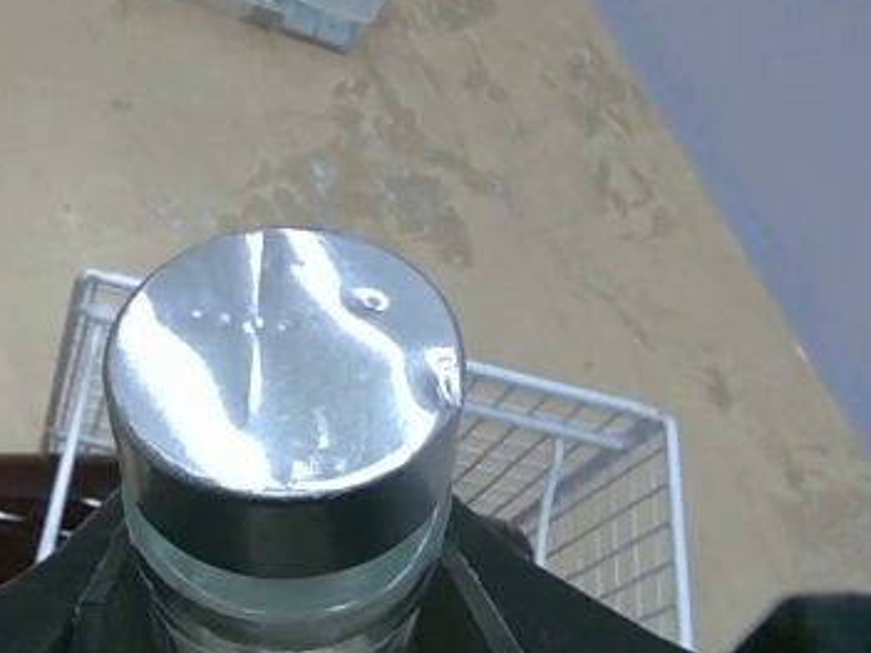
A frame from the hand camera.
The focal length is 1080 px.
Is the silver cap seen at column 281, row 366 narrower than a width of 2 centimetres? (Y/N)
Answer:
N
Should the silver cap seen at column 281, row 366 be moved right or left so that it lands in the horizontal middle of the photo?
Answer:
right
